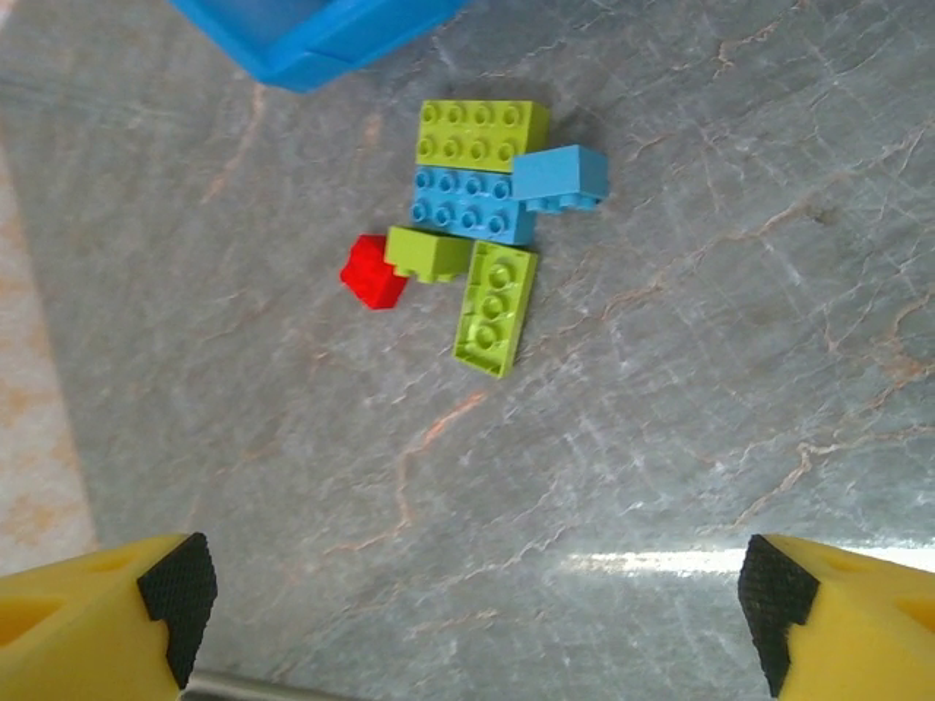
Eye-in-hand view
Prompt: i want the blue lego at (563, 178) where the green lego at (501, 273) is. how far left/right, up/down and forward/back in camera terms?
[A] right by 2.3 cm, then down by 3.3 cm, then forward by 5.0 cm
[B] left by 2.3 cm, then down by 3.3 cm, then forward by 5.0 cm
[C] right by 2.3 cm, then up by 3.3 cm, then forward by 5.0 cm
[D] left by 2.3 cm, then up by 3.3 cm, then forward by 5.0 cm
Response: [B]

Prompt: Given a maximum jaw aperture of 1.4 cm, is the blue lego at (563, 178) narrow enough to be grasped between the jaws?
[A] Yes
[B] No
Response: [B]

